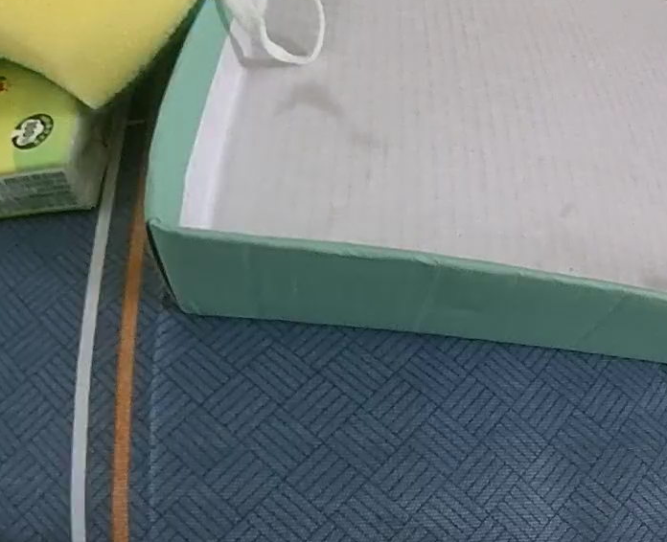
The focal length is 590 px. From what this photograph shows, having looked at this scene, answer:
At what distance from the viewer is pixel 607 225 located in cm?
14.3

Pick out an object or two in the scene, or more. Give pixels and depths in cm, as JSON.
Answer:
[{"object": "shallow teal tray", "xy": [482, 286], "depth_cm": 10.0}]

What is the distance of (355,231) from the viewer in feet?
0.446

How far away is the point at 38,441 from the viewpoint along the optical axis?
0.348 feet

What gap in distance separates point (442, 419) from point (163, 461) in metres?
0.056

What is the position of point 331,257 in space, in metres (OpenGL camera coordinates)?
(0.000, 0.002, -0.097)

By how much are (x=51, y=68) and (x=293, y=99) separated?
0.219ft

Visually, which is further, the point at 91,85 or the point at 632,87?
the point at 632,87

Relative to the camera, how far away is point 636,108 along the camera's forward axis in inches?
6.75

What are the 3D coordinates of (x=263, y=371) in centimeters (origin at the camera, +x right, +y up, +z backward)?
(-1.4, -2.0, -11.7)

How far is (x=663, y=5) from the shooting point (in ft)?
0.722

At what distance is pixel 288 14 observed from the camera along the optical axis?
0.602ft

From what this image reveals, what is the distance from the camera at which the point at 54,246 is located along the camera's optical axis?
0.133m

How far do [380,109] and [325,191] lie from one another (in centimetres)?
3.4

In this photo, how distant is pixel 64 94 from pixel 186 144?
0.039 m

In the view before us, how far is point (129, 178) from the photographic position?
145 millimetres

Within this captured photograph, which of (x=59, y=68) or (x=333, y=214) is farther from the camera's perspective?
(x=333, y=214)

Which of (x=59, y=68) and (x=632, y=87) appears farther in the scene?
(x=632, y=87)
